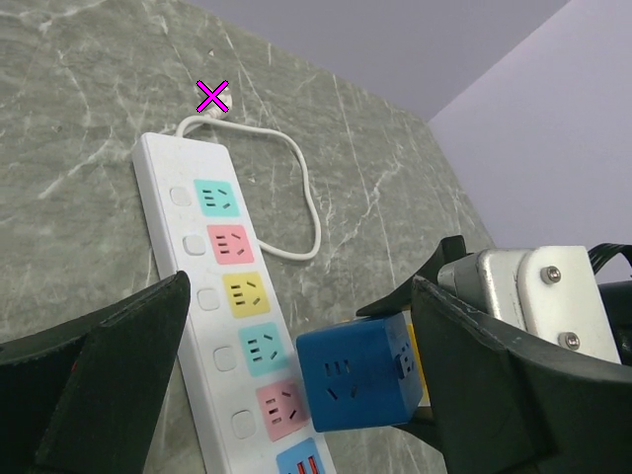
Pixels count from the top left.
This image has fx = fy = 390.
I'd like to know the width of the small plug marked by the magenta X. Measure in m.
0.029 meters
